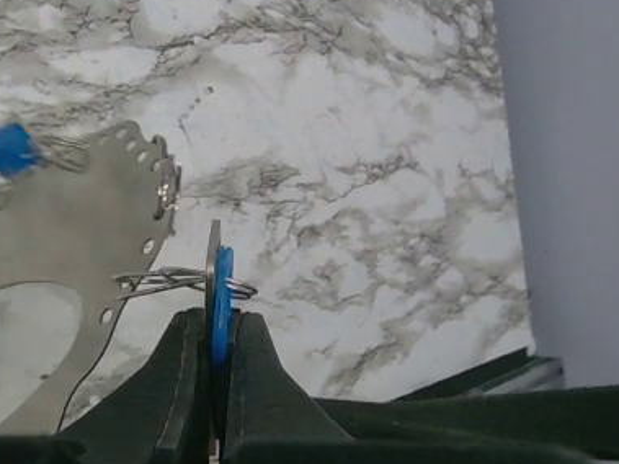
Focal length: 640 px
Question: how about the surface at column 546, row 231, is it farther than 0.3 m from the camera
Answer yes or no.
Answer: yes

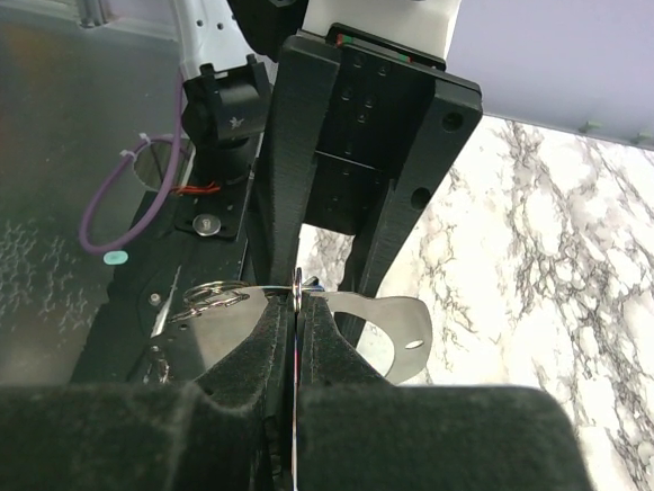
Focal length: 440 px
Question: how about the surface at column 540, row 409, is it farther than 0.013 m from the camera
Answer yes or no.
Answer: yes

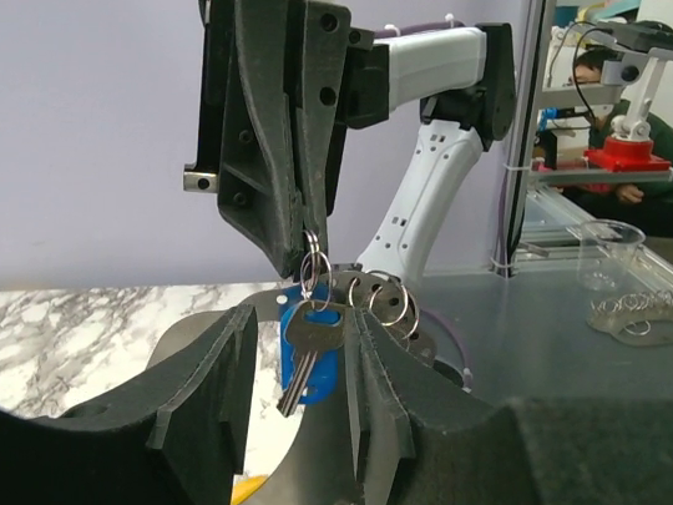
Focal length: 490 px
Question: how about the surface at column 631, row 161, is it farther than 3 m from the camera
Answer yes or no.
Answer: no

